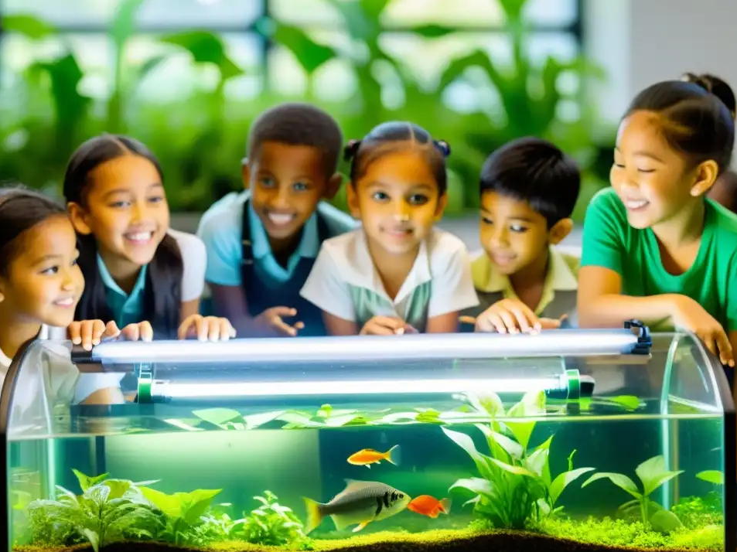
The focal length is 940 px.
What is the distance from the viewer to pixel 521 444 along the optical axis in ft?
6.67

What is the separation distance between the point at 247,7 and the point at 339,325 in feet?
3.53

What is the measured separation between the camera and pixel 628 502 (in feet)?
6.75

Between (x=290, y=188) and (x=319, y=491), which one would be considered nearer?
(x=319, y=491)

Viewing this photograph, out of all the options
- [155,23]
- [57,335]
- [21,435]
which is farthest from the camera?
[155,23]

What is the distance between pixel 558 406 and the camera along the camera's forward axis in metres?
2.09

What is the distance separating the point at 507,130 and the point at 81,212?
3.96ft

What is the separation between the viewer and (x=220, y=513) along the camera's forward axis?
199cm

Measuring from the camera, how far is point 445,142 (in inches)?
101

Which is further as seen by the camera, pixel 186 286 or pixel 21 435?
pixel 186 286

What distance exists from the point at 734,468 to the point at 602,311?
24.9 inches

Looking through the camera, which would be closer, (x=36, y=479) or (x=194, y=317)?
(x=36, y=479)

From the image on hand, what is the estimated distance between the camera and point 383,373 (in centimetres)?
216

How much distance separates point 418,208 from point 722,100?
0.91m

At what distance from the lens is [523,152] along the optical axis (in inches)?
103

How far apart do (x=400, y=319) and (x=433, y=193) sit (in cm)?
36

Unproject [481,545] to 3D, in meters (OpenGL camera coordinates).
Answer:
(0.24, -0.57, -2.00)

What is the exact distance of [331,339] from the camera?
7.26 feet

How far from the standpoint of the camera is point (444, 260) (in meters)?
2.58

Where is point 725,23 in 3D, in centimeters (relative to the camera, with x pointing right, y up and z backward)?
(103, 73, -271)

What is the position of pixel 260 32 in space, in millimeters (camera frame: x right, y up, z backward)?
(-326, 735, -2836)

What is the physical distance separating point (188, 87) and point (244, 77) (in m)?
0.16

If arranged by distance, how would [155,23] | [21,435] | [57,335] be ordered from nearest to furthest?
1. [21,435]
2. [57,335]
3. [155,23]
